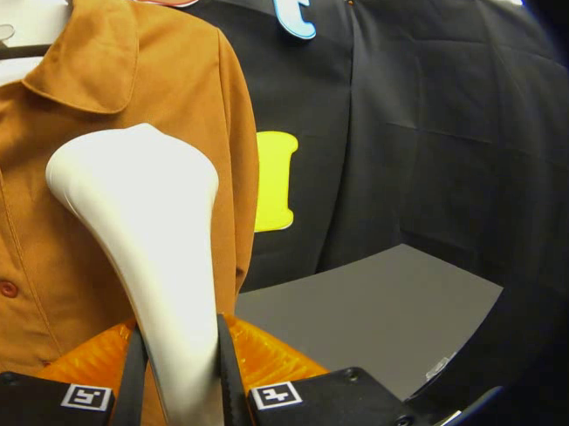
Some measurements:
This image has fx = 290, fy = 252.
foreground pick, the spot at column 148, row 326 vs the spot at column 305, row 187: The spot at column 148, row 326.
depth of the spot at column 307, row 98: 83.7 centimetres.
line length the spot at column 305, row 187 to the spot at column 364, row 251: 39.7 centimetres.
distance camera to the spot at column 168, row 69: 17.2 centimetres.
